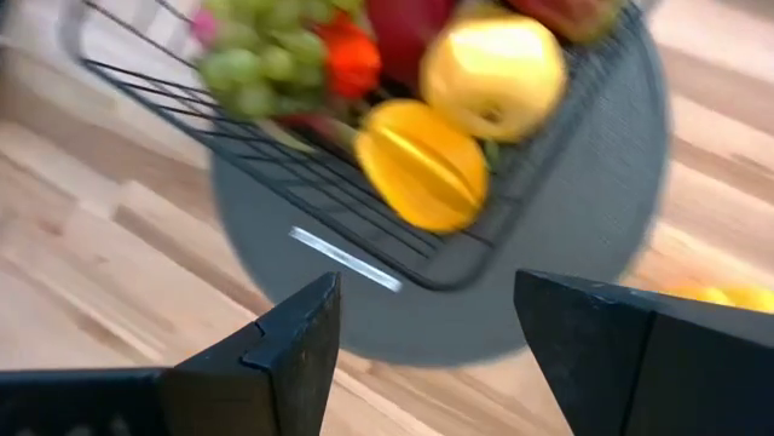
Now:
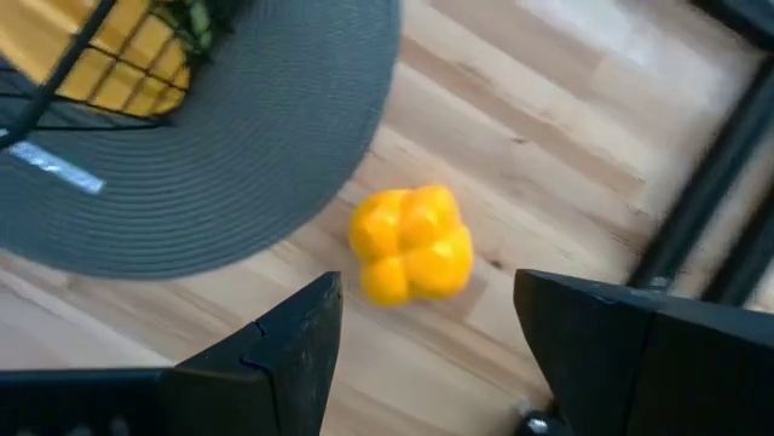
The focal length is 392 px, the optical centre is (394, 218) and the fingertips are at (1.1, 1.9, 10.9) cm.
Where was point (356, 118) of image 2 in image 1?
[629, 213]
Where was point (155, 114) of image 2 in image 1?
[458, 229]
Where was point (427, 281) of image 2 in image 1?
out of view
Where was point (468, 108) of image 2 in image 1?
[750, 198]
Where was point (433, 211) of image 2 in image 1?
out of view
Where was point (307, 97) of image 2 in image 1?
[579, 197]
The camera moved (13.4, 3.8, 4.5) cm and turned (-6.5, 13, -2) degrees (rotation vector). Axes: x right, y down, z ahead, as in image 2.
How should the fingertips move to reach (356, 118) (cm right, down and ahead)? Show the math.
In image 1: (629, 213)
Lens distortion: small
With the camera's turn undone = (629, 213) rotated by (6.5, -13, 2) degrees = (523, 177)
Disparity in x = 523 - 356 = 167 px
Pixels from centre = 523 - 394 = 129 px
Depth = (focal length · move right - pixels from centre · move ahead) / disparity = (392 · 13.4 - 129 · 4.5) / 167 = (5252.8 - 580.5) / 167 = 4672.3 / 167 = 28.0 cm
Right of the camera = (x - centre x) · depth / focal length = (356 - 394) · 28.0 / 392 = -2.7 cm
Down from the camera = (y - centre y) · depth / focal length = (118 - 218) · 28.0 / 392 = -7.1 cm
Offset = (right, down, depth) - fingertips = (-2.7, -7.1, 28.0) - (1.1, 1.9, 10.9) = (-3.8, -9.0, 17.1) cm
Would closing now pinch that exact spot? no
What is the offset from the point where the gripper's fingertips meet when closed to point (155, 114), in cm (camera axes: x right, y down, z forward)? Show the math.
In image 1: (458, 229)
Lens distortion: small
With the camera's turn undone = (458, 229) rotated by (6.5, -13, 2) degrees = (369, 185)
Disparity in x = 369 - 155 = 214 px
Pixels from centre = 369 - 394 = -25 px
Depth = (focal length · move right - pixels from centre · move ahead) / disparity = (392 · 13.4 - (-25) · 4.5) / 214 = (5252.8 - (-112.5)) / 214 = 5365.3 / 214 = 25.1 cm
Right of the camera ≈ -15.5 cm
Down from the camera ≈ -6.7 cm
Offset = (right, down, depth) - fingertips = (-15.5, -6.7, 25.1) - (1.1, 1.9, 10.9) = (-16.6, -8.6, 14.2) cm
Would closing now pinch that exact spot? no
